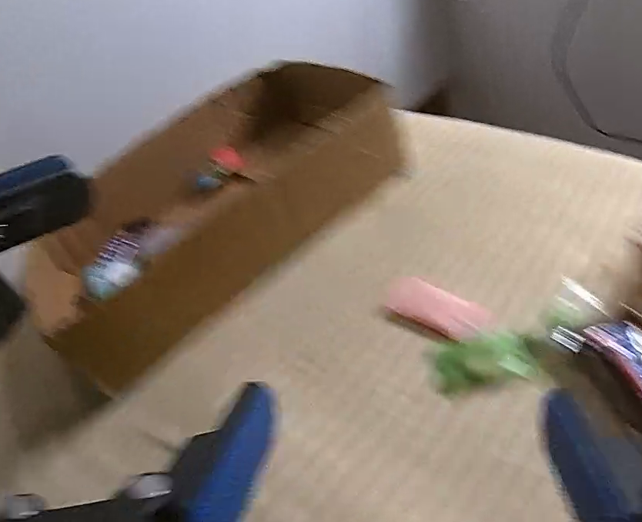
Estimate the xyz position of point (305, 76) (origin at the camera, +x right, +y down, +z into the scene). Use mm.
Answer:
(-16, -149, 365)

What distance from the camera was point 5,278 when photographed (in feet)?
1.15

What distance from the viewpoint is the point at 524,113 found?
60.7 cm

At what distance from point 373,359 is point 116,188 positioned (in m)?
0.26

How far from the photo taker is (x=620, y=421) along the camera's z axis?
0.488 feet

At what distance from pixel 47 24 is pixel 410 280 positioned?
1.172 feet

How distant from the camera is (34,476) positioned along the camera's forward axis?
23.0cm

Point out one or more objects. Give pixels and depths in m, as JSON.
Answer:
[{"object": "pink packet", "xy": [440, 312], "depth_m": 0.216}, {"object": "green wrapper", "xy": [483, 363], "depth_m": 0.189}]

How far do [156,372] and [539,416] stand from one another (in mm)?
201

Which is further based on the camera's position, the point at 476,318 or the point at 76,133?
the point at 76,133

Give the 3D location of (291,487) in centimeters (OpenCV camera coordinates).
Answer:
(-1.5, 9.3, 18.1)

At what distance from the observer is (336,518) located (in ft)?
0.54

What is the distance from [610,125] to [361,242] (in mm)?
446

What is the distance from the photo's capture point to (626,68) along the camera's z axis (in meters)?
0.45

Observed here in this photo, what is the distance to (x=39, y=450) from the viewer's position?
24.4 cm

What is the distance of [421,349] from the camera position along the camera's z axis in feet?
0.69

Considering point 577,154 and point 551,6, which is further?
point 551,6

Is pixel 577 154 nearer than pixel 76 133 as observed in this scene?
Yes
